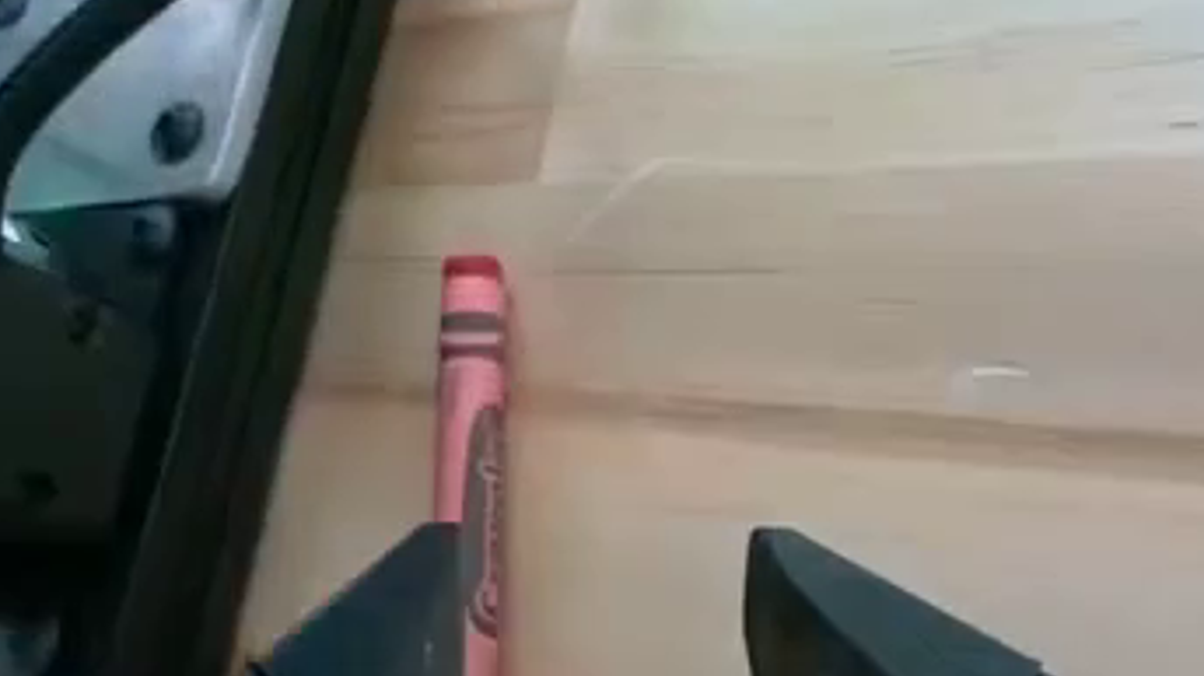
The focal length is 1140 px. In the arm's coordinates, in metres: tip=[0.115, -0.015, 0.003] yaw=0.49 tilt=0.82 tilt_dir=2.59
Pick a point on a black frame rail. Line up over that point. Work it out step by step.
Black frame rail: at (253, 404)
Going straight down, the gripper lands at: (694, 604)
Error right in the image: about -0.060 m
Error up in the image: about 0.031 m
Image right, in the arm's axes = (cos(yaw), sin(yaw)) = (cos(0.49), sin(0.49)) = (0.882, 0.471)
Image up, in the arm's axes = (-sin(yaw), cos(yaw)) = (-0.471, 0.882)
Move = error right * image right + error up * image up = -0.060 * (0.882, 0.471) + 0.031 * (-0.471, 0.882) = (-0.068, -0.001) m
New position = tip + move = (0.115, -0.015) + (-0.068, -0.001) = (0.047, -0.016) m
Distance to move = sqrt((-0.068)^2 + (-0.001)^2) = 0.068 m
Lined up before the move (within 0.02 m)? 0.068 >= 0.02, so no
